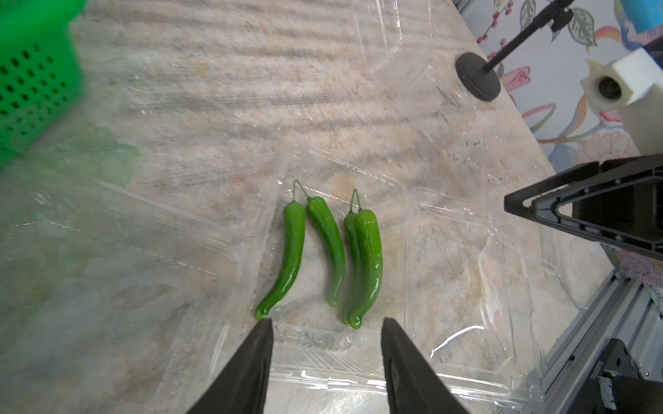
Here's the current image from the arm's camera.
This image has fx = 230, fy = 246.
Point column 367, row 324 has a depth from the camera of twenty-three centimetres.
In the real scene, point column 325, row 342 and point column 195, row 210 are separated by sixteen centimetres, point to point.
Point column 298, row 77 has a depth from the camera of thirty-one centimetres.
